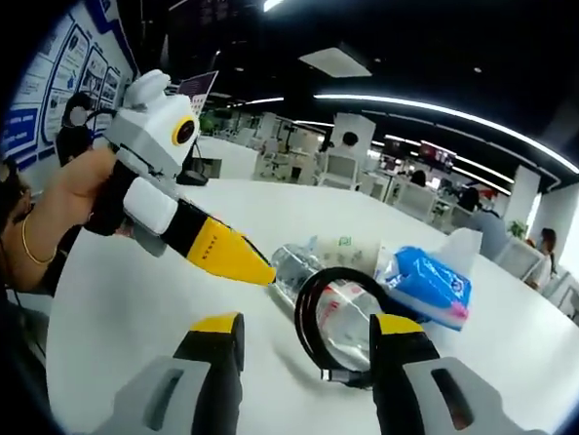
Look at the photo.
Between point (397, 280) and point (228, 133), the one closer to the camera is point (397, 280).
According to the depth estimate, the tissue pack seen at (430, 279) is 191 millimetres from the camera.
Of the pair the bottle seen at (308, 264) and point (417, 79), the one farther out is point (417, 79).
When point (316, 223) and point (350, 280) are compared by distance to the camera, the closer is point (350, 280).
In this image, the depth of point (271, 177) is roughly 4450 millimetres.
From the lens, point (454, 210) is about 2007 millimetres away.
